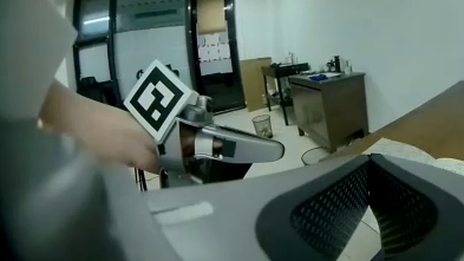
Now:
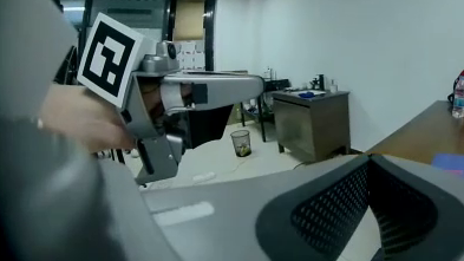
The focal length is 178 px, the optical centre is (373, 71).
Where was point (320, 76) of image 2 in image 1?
[336, 57]
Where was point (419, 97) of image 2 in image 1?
[440, 77]
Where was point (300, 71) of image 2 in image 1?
[319, 53]
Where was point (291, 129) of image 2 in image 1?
[308, 113]
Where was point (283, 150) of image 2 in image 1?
[303, 133]
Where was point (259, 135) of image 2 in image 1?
[281, 119]
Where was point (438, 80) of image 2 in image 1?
[461, 57]
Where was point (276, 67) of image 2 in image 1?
[297, 52]
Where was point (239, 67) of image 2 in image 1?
[262, 55]
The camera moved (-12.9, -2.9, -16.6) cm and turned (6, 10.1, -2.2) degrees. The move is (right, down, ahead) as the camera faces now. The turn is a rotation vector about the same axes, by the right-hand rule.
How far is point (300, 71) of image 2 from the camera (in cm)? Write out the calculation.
Same point in image 1: (319, 53)
Lens distortion: small
Without the rotation = (319, 53) rotated by (-6, -10.1, 2.2) degrees = (283, 68)
Disparity in x = 283 − 300 = -17 px
Pixels from centre = 283 − 373 = -90 px
Depth = (focal length × move right − pixels from centre × move ahead) ÷ disparity = (178 × (-12.9) − (-90) × (-16.6)) ÷ (-17) = (-2296.2 − 1494) ÷ (-17) = -3790.2 ÷ (-17) = 223.0 cm
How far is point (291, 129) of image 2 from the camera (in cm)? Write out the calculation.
Same point in image 1: (308, 113)
Lens distortion: too large to triangulate
Depth by eye ≈ 169.0 cm
